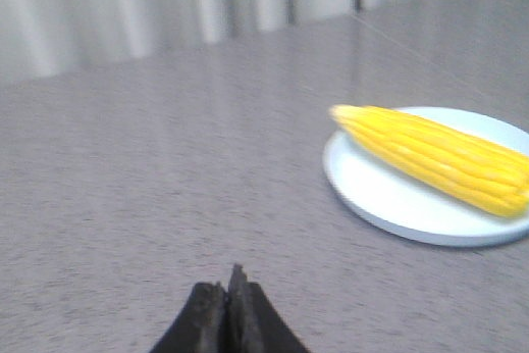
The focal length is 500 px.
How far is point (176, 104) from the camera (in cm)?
59.7
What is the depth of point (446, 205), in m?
0.403
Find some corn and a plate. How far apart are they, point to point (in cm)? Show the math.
Corn: pixel (476, 170), depth: about 37.6 cm
Plate: pixel (399, 204), depth: about 41.0 cm
Gap in the image plane: about 5.2 cm
Depth gap = 41.0 - 37.6 = 3.4 cm
Total distance = sqrt(gap in the image plane^2 + depth gap^2) = sqrt(5.2^2 + 3.4^2) = 6.2 cm
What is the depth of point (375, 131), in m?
0.434
